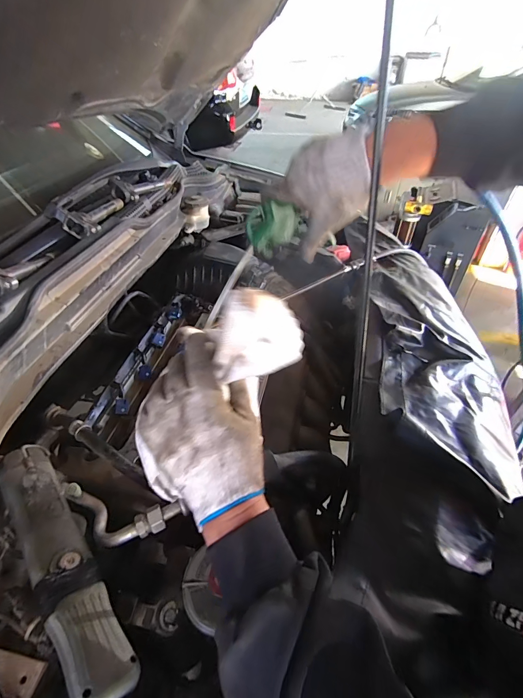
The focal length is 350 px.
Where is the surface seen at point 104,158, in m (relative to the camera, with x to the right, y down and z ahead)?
(-0.626, -0.757, 1.356)

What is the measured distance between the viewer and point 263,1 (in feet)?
2.579

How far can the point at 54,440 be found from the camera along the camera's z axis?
60.2cm

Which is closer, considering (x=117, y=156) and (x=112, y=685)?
(x=112, y=685)

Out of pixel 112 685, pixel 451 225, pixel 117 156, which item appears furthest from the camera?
pixel 451 225

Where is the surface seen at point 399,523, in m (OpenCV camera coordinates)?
(0.171, 0.214, 0.448)

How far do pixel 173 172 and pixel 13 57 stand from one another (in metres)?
0.709

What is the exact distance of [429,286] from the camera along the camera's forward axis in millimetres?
890

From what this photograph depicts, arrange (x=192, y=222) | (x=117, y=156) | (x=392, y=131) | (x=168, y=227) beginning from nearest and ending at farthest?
(x=392, y=131) → (x=168, y=227) → (x=192, y=222) → (x=117, y=156)

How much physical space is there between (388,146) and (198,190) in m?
0.827

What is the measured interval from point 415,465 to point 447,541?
90 mm

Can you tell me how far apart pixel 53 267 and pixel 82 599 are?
0.475 metres

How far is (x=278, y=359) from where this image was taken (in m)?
0.364

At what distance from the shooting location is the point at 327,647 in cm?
27.3

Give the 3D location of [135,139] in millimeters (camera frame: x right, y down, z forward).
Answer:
(-463, -773, 1254)

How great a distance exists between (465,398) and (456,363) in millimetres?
71

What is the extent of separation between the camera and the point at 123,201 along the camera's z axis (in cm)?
75.8

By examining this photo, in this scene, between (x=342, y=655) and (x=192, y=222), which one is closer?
(x=342, y=655)

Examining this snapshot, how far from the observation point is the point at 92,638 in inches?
12.70

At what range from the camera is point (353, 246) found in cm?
95.5

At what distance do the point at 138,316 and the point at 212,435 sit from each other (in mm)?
746

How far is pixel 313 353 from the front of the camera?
82.9cm

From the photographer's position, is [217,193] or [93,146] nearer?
[217,193]
